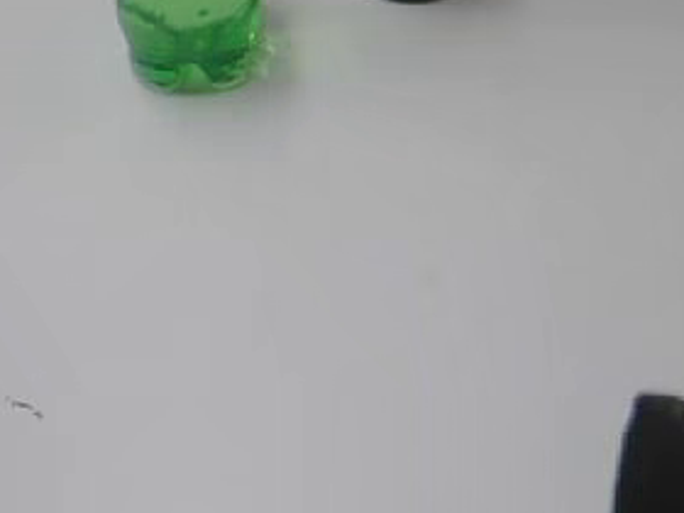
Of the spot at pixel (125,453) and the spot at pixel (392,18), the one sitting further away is the spot at pixel (392,18).
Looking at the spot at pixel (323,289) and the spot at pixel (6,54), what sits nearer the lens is the spot at pixel (323,289).
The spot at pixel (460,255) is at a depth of 17.7 in.
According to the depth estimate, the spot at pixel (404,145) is 19.2 in from the camera.
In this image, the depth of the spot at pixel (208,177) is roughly 18.7 in.
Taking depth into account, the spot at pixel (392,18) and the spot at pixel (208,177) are 4.9 in apart.
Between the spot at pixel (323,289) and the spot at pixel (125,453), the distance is 3.7 in.
